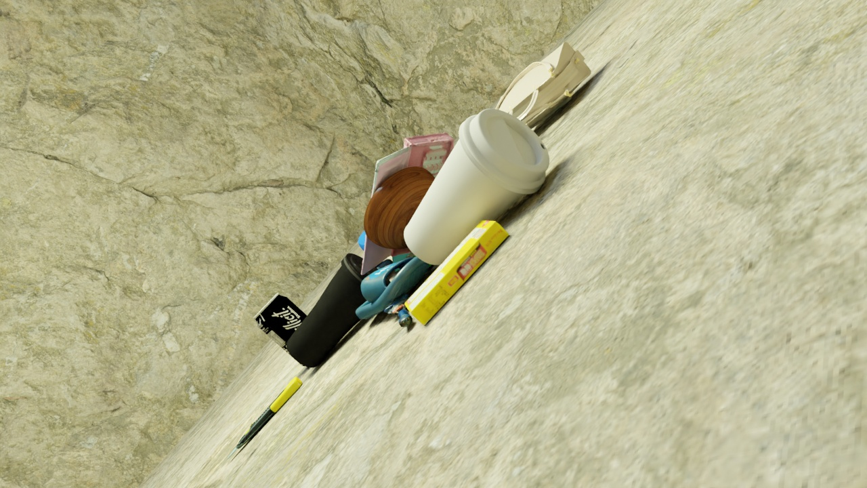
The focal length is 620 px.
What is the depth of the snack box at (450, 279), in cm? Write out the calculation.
Opposite edges: (498, 224), (412, 317)
True size parallel to the image plane ~ 15.9 cm
Size in pixels = sqrt((498 - 412)**2 + (317 - 224)**2) = 127 px
Distance = focal length * true size / size in pixels = 620 * 15.9 / 127 = 77.6 cm
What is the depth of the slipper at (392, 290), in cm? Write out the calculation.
Opposite edges: (355, 310), (432, 265)
True size parallel to the image plane ~ 14.1 cm
Size in pixels = sqrt((432 - 355)**2 + (310 - 265)**2) = 89 px
Distance = focal length * true size / size in pixels = 620 * 14.1 / 89 = 98.2 cm
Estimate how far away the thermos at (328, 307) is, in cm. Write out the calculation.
Opposite edges: (361, 259), (294, 359)
True size parallel to the image plane ~ 22.0 cm
Size in pixels = sqrt((361 - 294)**2 + (359 - 259)**2) = 120 px
Distance = focal length * true size / size in pixels = 620 * 22.0 / 120 = 113.7 cm
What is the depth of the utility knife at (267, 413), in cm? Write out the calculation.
Opposite edges: (299, 379), (227, 457)
True size parallel to the image plane ~ 19.4 cm
Size in pixels = sqrt((299 - 227)**2 + (457 - 379)**2) = 106 px
Distance = focal length * true size / size in pixels = 620 * 19.4 / 106 = 113.5 cm
